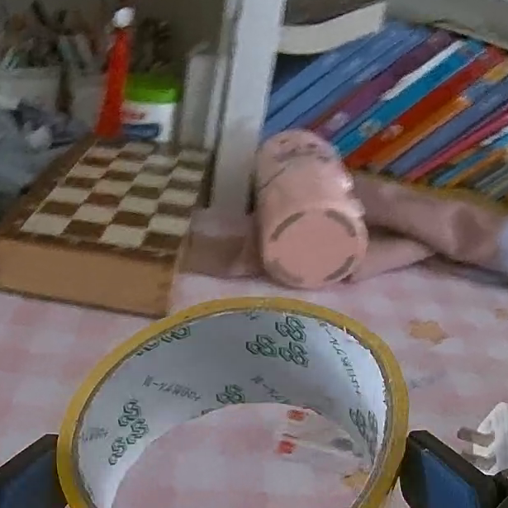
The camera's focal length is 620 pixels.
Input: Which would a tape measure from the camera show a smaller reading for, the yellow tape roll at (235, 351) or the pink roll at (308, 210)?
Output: the yellow tape roll
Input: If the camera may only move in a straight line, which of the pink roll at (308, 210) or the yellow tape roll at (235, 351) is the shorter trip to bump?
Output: the yellow tape roll
